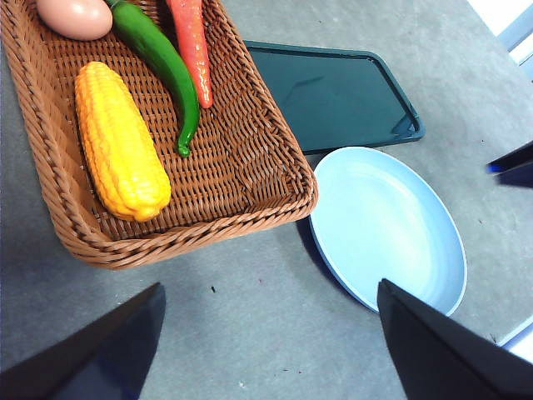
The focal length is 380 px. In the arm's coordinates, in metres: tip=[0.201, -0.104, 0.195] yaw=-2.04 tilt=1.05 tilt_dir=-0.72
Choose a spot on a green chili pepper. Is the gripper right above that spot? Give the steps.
Green chili pepper: at (162, 62)
Where the gripper would land: (169, 392)
Gap right in the image ≈ -0.058 m
Gap up in the image ≈ 0.262 m
Image right, in the arm's axes = (cos(yaw), sin(yaw)) = (cos(-2.04), sin(-2.04)) = (-0.452, -0.892)
Image up, in the arm's axes = (-sin(yaw), cos(yaw)) = (0.892, -0.452)
Move = gap right × image right + gap up × image up = -0.058 × (-0.452, -0.892) + 0.262 × (0.892, -0.452) = (0.260, -0.067) m
Goal = tip + move = (0.201, -0.104) + (0.260, -0.067) = (0.461, -0.171) m
Distance to move = √(0.260² + (-0.067)²) = 0.268 m
Lined up (within 0.02 m)? 0.268 ≥ 0.02, so no
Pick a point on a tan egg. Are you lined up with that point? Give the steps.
Tan egg: at (76, 17)
Where the gripper would land: (169, 392)
Gap right in the image ≈ -0.134 m
Gap up in the image ≈ 0.269 m
Image right, in the arm's axes = (cos(yaw), sin(yaw)) = (cos(-2.04), sin(-2.04)) = (-0.452, -0.892)
Image up, in the arm's axes = (-sin(yaw), cos(yaw)) = (0.892, -0.452)
Move = gap right × image right + gap up × image up = -0.134 × (-0.452, -0.892) + 0.269 × (0.892, -0.452) = (0.301, -0.002) m
Goal = tip + move = (0.201, -0.104) + (0.301, -0.002) = (0.502, -0.106) m
Distance to move = √(0.301² + (-0.002)²) = 0.301 m
Lined up (within 0.02 m)? 0.301 ≥ 0.02, so no
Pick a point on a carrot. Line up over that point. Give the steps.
Carrot: at (193, 46)
Where the gripper would land: (169, 392)
Gap right in the image ≈ -0.035 m (measured in the arm's xy plane; from this camera angle, the point appears right of the landing spot)
Gap up in the image ≈ 0.285 m
Image right, in the arm's axes = (cos(yaw), sin(yaw)) = (cos(-2.04), sin(-2.04)) = (-0.452, -0.892)
Image up, in the arm's axes = (-sin(yaw), cos(yaw)) = (0.892, -0.452)
Move = gap right × image right + gap up × image up = -0.035 × (-0.452, -0.892) + 0.285 × (0.892, -0.452) = (0.270, -0.098) m
Goal = tip + move = (0.201, -0.104) + (0.270, -0.098) = (0.471, -0.202) m
Distance to move = √(0.270² + (-0.098)²) = 0.287 m
Lined up before the move (within 0.02 m)? 0.287 ≥ 0.02, so no
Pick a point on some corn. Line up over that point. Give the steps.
Corn: at (119, 144)
Where the gripper would land: (169, 392)
Gap right in the image ≈ -0.070 m
Gap up in the image ≈ 0.140 m
Image right, in the arm's axes = (cos(yaw), sin(yaw)) = (cos(-2.04), sin(-2.04)) = (-0.452, -0.892)
Image up, in the arm's axes = (-sin(yaw), cos(yaw)) = (0.892, -0.452)
Move = gap right × image right + gap up × image up = -0.070 × (-0.452, -0.892) + 0.140 × (0.892, -0.452) = (0.157, -0.001) m
Goal = tip + move = (0.201, -0.104) + (0.157, -0.001) = (0.358, -0.105) m
Distance to move = √(0.157² + (-0.001)²) = 0.157 m
Lined up before the move (within 0.02 m)? 0.157 ≥ 0.02, so no
